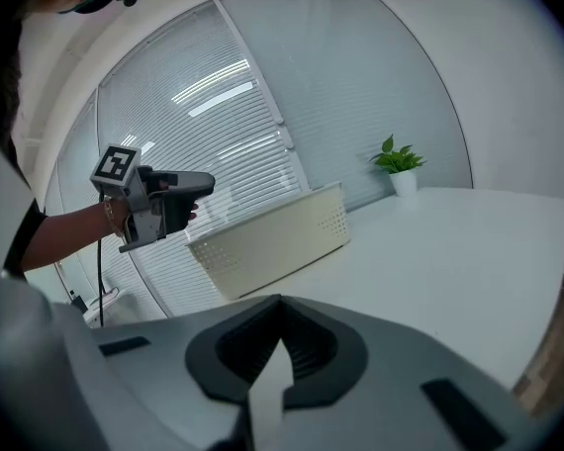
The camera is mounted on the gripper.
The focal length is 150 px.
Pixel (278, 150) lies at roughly 55.6 centimeters from the camera.
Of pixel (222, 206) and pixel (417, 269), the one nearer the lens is pixel (417, 269).
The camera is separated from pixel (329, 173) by 56.4 centimeters.
